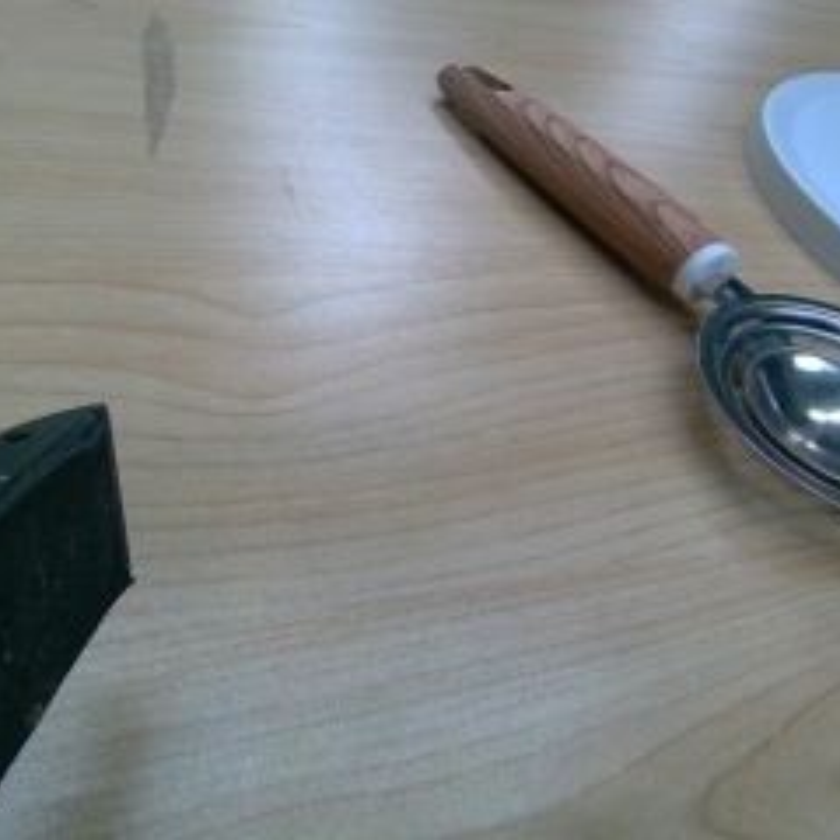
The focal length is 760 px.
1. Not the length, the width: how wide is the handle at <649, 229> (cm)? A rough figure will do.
2 cm
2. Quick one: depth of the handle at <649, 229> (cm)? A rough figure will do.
20 cm
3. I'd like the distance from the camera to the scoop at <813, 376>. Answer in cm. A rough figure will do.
18 cm
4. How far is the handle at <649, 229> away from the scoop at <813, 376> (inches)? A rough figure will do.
2 in
